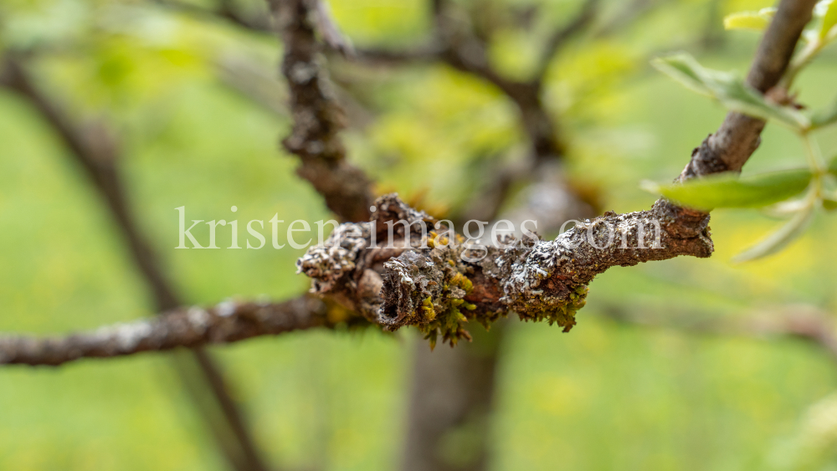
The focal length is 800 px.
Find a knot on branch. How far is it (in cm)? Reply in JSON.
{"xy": [482, 271], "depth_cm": 26.5}
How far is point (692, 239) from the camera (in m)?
0.235
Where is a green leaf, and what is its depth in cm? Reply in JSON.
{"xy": [734, 189], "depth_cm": 22.6}
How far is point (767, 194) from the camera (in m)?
0.239
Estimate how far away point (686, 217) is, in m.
0.233
